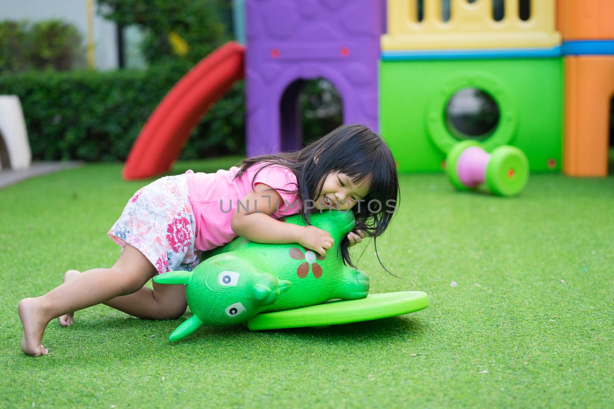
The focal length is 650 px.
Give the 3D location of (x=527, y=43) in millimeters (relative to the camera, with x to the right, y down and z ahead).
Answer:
(2099, -1538, 6191)

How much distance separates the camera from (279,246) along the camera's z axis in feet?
6.86

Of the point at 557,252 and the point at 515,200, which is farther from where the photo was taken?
the point at 515,200

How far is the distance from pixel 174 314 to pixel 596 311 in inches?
58.3

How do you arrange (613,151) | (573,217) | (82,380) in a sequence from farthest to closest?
1. (613,151)
2. (573,217)
3. (82,380)

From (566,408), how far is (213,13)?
8.15m

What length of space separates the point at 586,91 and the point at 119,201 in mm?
4159

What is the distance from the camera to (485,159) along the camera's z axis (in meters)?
5.06

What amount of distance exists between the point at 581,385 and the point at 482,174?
348 cm

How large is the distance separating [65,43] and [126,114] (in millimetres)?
2159

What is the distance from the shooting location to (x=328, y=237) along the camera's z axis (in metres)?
2.09

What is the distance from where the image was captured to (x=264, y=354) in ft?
6.23

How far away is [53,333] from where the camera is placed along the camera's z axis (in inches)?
84.5

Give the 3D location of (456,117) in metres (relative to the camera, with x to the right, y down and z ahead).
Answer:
(2.10, -1.23, 9.11)

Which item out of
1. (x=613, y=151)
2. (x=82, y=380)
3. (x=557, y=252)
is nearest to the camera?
(x=82, y=380)

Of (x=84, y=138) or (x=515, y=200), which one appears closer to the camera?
(x=515, y=200)

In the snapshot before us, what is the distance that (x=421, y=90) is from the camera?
6.32 meters

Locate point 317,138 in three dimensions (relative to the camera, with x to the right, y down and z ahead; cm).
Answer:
(4, -23, 231)

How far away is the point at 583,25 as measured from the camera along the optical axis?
228 inches

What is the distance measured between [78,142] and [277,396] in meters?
6.99

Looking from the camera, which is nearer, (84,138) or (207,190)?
(207,190)

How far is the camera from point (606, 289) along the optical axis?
99.8 inches

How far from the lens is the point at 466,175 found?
5.13 meters
